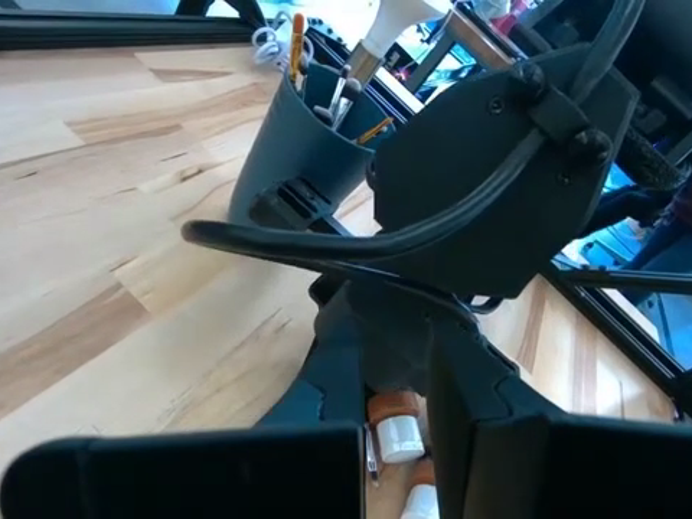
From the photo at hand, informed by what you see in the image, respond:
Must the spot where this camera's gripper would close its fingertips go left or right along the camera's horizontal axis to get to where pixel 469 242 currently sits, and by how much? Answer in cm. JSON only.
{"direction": "right", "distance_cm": 2.9}

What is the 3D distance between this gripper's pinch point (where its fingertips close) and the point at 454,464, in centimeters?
5.0

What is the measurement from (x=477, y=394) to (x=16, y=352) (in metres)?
0.232

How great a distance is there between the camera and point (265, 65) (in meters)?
0.555

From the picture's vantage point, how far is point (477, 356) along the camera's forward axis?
0.082 m

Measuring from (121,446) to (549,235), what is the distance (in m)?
0.132

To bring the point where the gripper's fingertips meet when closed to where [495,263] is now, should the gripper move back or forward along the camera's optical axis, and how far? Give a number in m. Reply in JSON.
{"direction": "forward", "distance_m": 0.036}

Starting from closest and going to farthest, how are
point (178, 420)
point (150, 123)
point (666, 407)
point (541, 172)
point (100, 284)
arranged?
point (541, 172), point (178, 420), point (100, 284), point (150, 123), point (666, 407)

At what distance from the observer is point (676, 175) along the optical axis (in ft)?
0.567

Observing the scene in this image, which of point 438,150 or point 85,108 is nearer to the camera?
point 438,150

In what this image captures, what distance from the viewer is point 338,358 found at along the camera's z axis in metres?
0.083

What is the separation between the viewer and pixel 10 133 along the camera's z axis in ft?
0.959

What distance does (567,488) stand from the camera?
1.44 inches

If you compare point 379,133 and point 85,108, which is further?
point 85,108

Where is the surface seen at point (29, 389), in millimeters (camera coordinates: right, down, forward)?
(-146, 60, 212)

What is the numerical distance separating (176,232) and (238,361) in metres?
0.101

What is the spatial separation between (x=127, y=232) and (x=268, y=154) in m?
0.112

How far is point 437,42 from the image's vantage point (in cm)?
185.7

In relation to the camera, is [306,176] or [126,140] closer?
[306,176]

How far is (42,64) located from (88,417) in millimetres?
276

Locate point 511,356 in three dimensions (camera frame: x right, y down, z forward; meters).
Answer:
(0.165, 0.097, 0.465)

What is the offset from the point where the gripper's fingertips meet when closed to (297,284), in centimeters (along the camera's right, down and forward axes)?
(-4.7, -0.1, 24.7)

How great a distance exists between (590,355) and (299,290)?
1.356 ft

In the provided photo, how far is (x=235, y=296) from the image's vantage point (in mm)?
315

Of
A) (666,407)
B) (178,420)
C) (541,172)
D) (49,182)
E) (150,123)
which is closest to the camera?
(541,172)

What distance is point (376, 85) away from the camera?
691 mm

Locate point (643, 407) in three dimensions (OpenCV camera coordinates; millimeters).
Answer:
(366, 182, 568)
